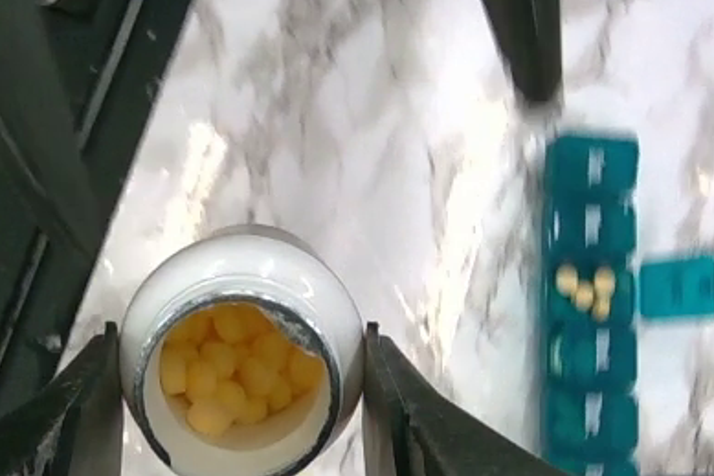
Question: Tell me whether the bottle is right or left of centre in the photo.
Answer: left

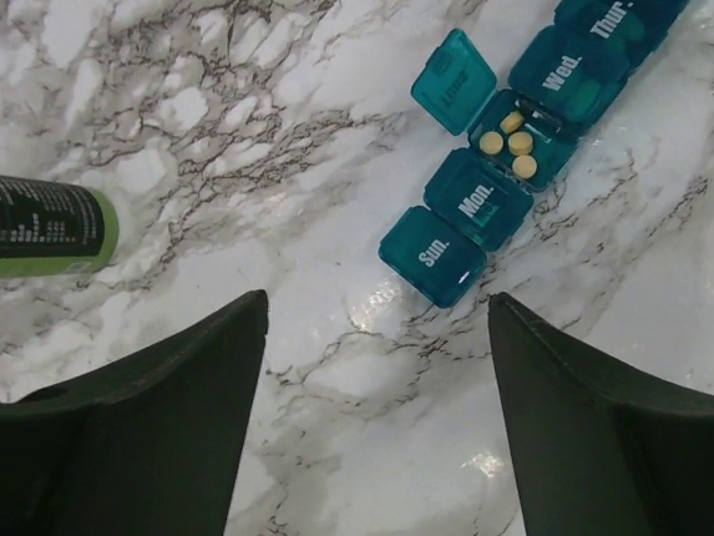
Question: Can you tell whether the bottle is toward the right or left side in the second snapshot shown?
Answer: left

